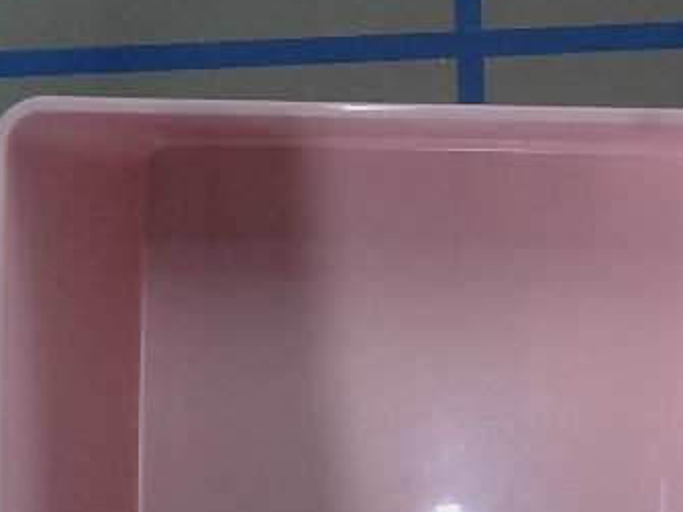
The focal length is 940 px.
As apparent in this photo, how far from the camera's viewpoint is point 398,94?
1.145 ft

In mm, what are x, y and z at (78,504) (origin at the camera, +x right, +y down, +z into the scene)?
(-84, 79, 323)

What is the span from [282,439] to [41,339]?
10.8 centimetres

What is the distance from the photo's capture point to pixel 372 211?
0.352 m

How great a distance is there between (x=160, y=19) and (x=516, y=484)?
0.219 m

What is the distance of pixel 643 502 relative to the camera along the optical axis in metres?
0.352

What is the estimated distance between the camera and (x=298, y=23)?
350mm

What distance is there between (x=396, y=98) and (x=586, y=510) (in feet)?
0.555

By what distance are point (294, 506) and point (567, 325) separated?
12.3cm

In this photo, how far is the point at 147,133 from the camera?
0.319 meters

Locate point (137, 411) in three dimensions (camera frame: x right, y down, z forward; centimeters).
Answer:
(-7.5, 5.7, 36.8)

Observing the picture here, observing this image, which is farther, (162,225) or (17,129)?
(162,225)

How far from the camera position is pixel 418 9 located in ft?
1.129

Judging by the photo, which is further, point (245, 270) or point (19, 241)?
point (245, 270)

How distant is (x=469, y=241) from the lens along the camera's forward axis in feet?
1.145

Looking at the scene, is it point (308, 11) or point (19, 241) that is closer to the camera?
point (19, 241)

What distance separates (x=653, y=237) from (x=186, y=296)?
17.5cm

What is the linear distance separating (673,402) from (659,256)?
55 millimetres

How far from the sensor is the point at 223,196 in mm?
357

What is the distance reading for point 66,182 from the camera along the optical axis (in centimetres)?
29.8

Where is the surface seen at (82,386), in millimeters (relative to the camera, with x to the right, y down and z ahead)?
(-83, 42, 320)
